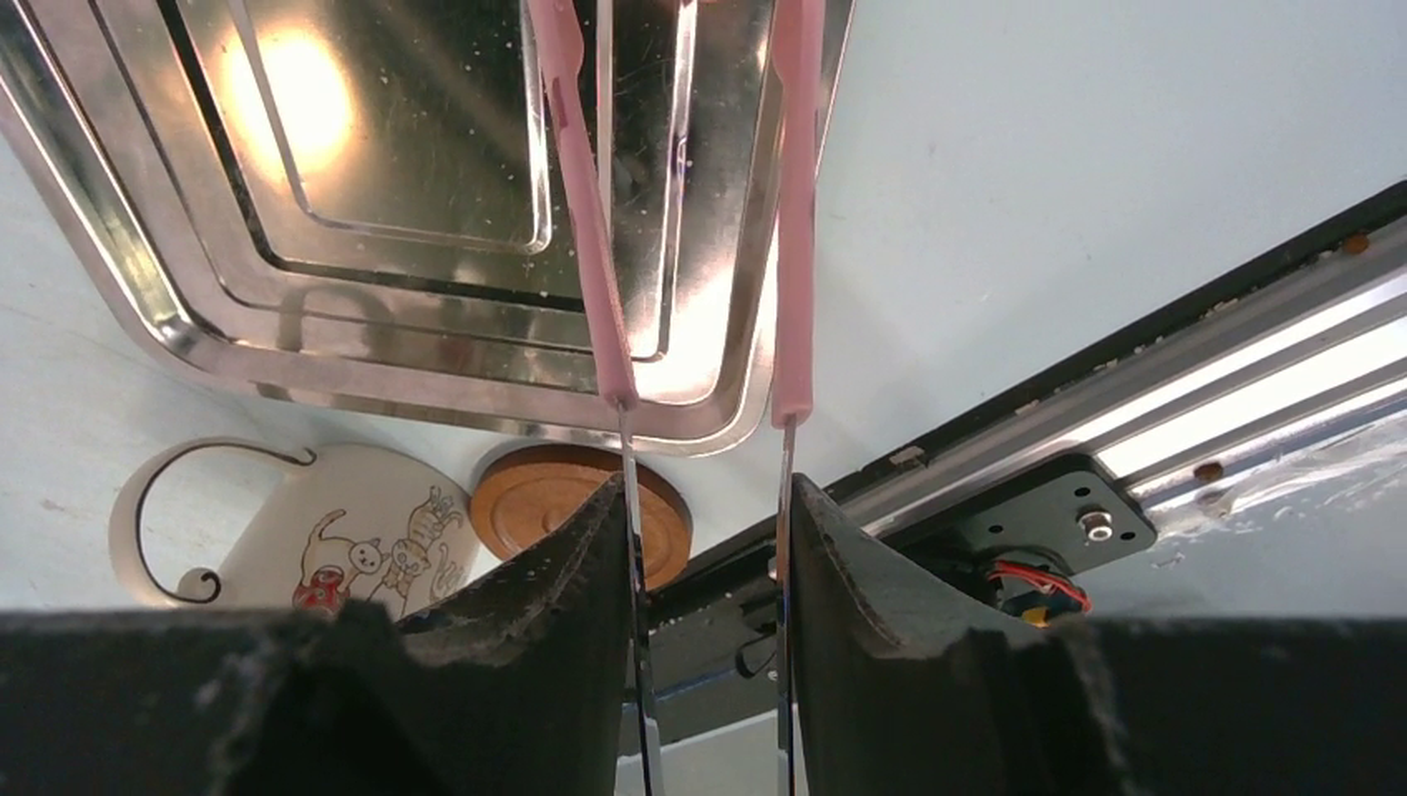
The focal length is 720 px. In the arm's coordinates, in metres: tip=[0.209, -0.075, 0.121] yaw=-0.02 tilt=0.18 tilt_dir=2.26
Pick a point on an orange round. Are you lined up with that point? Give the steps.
Orange round: pixel (540, 481)
Spot straight below the gripper: (749, 215)
Offset right in the image ≈ -0.093 m
Offset up in the image ≈ -0.136 m
Image right, in the arm's axes = (cos(yaw), sin(yaw)) = (cos(-0.02), sin(-0.02)) = (1.000, -0.020)
Image up, in the arm's axes = (-sin(yaw), cos(yaw)) = (0.020, 1.000)
Move = offset right · image right + offset up · image up = -0.093 · (1.000, -0.020) + (-0.136) · (0.020, 1.000) = (-0.096, -0.134) m
Goal = tip + move = (0.209, -0.075) + (-0.096, -0.134) = (0.113, -0.209) m
Distance to move = √((-0.096)² + (-0.134)²) = 0.165 m
Lined up (within 0.02 m)? 0.165 ≥ 0.02, so no
